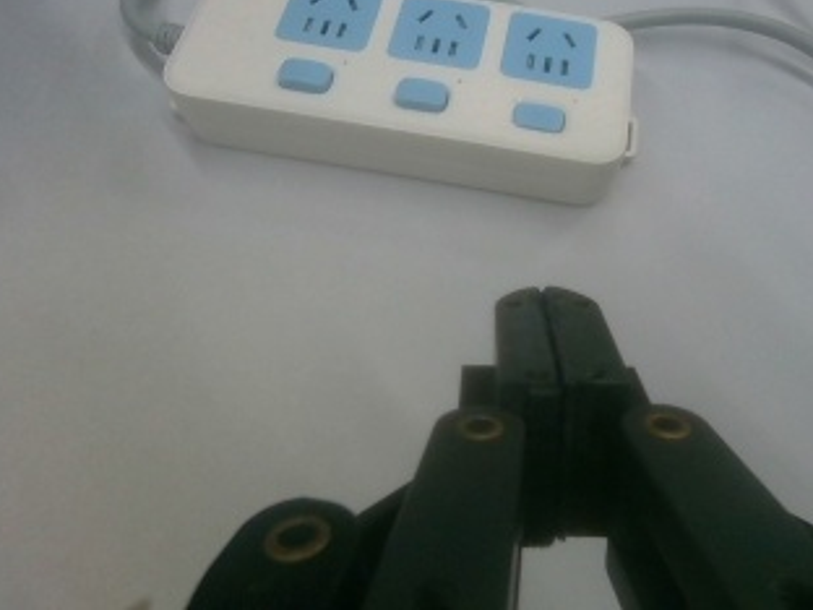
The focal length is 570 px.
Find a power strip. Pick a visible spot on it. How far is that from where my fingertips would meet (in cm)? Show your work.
Where the fingertips would meet: pixel (536, 330), depth ≈ 11.2 cm
Power strip: pixel (402, 82), depth ≈ 20.2 cm
Ahead = object depth − fingertip depth = 20.2 − 11.2 = 9.0 cm
Right of the fingertips ≈ -4.1 cm
Down from the fingertips ≈ -8.3 cm
Total distance = √(ahead² + right² + down²) = √(9.0² + (-4.1)² + (-8.3)²) = 12.9 cm
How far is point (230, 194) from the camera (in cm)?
21.4
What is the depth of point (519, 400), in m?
0.082
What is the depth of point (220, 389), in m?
0.186
